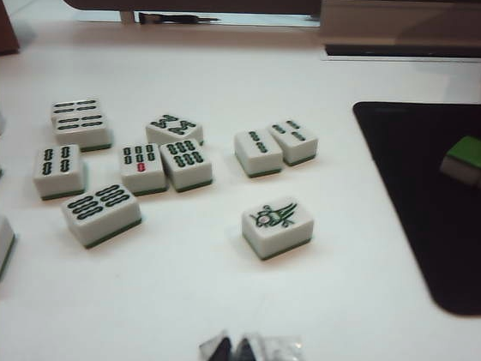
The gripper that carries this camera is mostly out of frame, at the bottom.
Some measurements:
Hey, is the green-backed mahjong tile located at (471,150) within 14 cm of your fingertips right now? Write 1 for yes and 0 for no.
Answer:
0
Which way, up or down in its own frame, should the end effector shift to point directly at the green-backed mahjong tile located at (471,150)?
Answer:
down
